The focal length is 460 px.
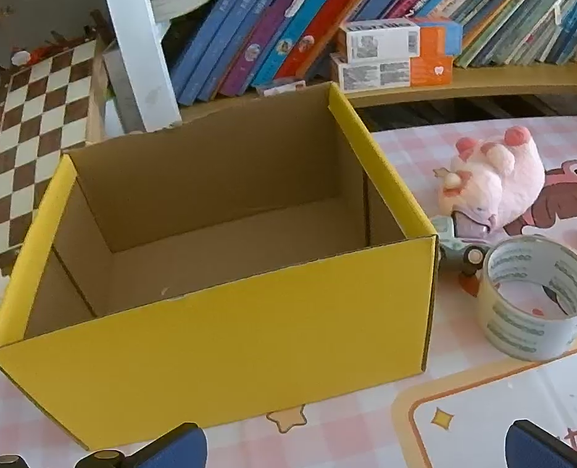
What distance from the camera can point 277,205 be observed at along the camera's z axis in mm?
439

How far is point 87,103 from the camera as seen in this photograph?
1.505 feet

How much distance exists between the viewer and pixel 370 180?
30.4cm

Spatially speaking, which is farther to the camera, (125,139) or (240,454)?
(125,139)

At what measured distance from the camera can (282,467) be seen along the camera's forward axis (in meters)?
0.249

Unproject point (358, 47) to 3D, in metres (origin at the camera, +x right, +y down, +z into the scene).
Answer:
(0.074, -0.220, 0.503)

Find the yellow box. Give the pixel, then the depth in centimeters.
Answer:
[233,346], 23.1 centimeters

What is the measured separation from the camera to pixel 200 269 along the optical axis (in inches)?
15.56

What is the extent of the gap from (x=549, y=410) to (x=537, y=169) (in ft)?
0.678

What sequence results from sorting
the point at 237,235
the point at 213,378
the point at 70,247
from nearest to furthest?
the point at 213,378, the point at 70,247, the point at 237,235

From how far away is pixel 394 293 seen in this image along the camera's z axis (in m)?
0.227

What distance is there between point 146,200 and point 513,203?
1.044 feet

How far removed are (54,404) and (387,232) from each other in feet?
0.757

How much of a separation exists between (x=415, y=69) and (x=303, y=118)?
22.6 cm

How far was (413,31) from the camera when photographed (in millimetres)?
498

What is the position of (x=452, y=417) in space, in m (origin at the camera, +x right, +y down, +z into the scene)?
(0.100, 0.112, 0.255)

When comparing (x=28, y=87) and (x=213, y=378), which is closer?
(x=213, y=378)

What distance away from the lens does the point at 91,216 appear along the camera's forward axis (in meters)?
0.401
